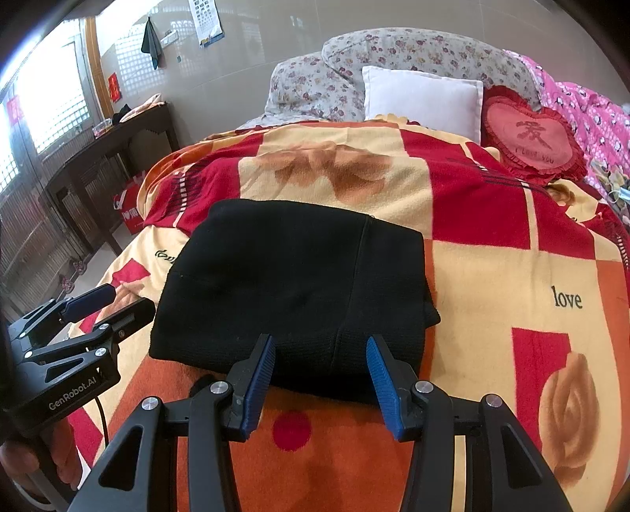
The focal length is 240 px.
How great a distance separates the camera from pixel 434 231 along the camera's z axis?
23.6 centimetres

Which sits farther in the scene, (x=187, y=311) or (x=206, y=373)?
(x=206, y=373)

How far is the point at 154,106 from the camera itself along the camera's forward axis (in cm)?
103.6

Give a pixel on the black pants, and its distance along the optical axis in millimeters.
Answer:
(299,284), 176 millimeters

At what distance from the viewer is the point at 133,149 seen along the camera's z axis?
1425 millimetres

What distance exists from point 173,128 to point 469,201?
6.192 ft

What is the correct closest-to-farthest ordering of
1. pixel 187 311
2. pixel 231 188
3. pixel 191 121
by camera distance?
pixel 187 311 → pixel 231 188 → pixel 191 121

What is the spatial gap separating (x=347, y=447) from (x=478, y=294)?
0.176 metres

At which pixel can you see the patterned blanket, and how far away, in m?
[492, 284], 0.197 m

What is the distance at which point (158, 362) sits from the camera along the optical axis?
193mm

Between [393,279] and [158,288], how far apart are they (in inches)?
10.57

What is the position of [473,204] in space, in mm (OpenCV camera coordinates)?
(174, -83, 219)

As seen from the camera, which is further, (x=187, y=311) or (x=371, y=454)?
(x=187, y=311)

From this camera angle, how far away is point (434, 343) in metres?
0.174

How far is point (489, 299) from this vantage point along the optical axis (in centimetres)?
18.8

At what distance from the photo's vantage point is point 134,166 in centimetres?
158.3

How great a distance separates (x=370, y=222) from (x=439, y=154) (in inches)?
10.67

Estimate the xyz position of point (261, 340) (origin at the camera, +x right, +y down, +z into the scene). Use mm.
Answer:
(-26, 29, 111)

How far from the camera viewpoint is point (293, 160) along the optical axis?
0.285 m
